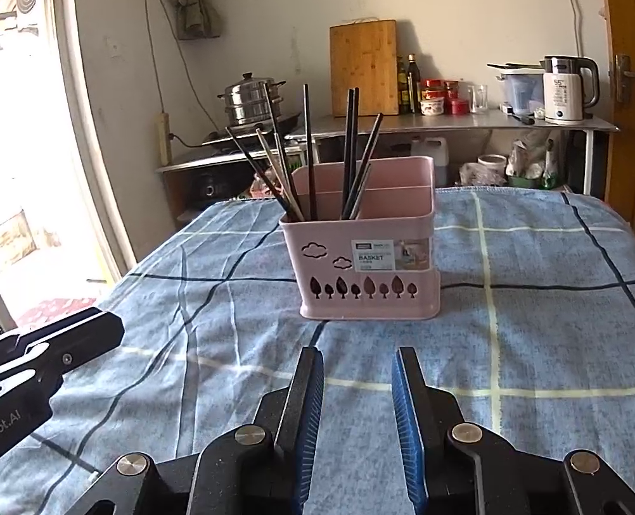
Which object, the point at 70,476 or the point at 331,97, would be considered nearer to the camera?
the point at 70,476

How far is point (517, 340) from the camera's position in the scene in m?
0.308

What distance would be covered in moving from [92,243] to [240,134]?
2.735 ft

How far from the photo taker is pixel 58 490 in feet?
0.767

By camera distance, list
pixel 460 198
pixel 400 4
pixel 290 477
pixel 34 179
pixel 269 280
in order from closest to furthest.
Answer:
pixel 290 477 → pixel 269 280 → pixel 460 198 → pixel 400 4 → pixel 34 179

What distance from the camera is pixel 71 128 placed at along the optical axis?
4.162 ft

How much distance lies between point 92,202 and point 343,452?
5.078 ft

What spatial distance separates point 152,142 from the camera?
5.165 feet

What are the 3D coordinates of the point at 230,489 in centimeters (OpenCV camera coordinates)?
(-1.7, 4.3, 6.3)

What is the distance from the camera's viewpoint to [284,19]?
5.296 feet

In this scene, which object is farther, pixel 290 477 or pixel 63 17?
pixel 63 17

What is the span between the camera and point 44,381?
0.117 meters

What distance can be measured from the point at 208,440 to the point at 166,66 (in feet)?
5.799

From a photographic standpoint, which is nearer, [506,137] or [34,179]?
[506,137]

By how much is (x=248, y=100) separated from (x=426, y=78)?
2.534 feet

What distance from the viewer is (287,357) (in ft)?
1.167

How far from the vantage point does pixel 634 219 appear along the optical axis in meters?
1.171

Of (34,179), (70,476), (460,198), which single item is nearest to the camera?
(70,476)

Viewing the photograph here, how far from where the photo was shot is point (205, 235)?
68.1 cm

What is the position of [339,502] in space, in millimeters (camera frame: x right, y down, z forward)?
(11, 158, 217)

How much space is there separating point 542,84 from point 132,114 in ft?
5.426

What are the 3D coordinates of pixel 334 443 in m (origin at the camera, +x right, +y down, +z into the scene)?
(0.011, 0.135, 0.261)

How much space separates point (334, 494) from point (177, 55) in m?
1.930
